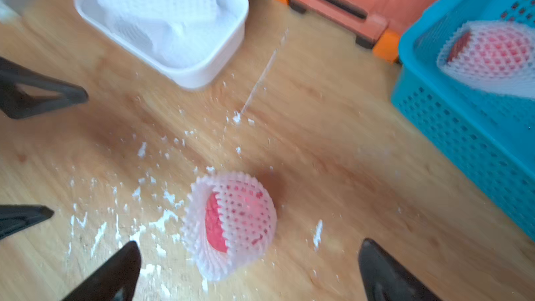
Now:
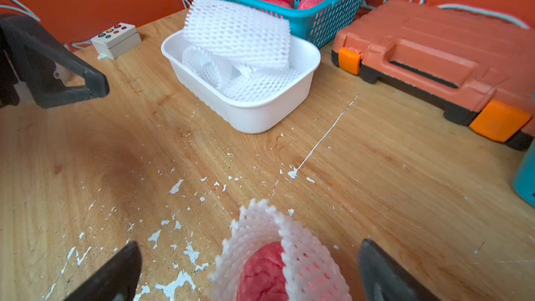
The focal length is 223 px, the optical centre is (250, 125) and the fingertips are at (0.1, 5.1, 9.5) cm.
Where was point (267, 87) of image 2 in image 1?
[202, 41]
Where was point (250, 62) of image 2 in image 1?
[180, 19]
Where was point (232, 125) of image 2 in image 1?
[177, 83]
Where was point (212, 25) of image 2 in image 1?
out of view
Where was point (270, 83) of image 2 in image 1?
[205, 35]
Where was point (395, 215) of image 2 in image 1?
[311, 136]
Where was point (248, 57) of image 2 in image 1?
[177, 16]
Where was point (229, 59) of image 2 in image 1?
[158, 20]
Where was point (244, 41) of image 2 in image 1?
out of view
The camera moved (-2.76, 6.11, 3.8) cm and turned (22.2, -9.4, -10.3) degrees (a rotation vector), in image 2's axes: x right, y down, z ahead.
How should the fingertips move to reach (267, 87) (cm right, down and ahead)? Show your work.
In image 1: (202, 41)
Lens distortion: small, but non-square pixels can throw off triangulation
Estimated depth ≈ 31.0 cm
Right of the camera ≈ 2.3 cm
Down from the camera ≈ -5.0 cm
Offset = (right, down, depth) - fingertips = (2.3, -5.0, 31.0) - (0.1, 5.1, 9.5) = (2.2, -10.1, 21.5) cm
Would closing now pinch that exact spot? no
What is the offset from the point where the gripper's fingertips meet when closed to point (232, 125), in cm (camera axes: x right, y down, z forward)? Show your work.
In image 1: (177, 83)
Lens distortion: small, but non-square pixels can throw off triangulation
Estimated depth ≈ 31.3 cm
Right of the camera = (x - centre x) * depth / focal length = (232 - 250) * 31.3 / 223 = -2.5 cm
Down from the camera = (y - centre y) * depth / focal length = (125 - 125) * 31.3 / 223 = 0.0 cm
Offset = (right, down, depth) - fingertips = (-2.5, 0.0, 31.3) - (0.1, 5.1, 9.5) = (-2.6, -5.1, 21.8) cm
Would closing now pinch that exact spot? no
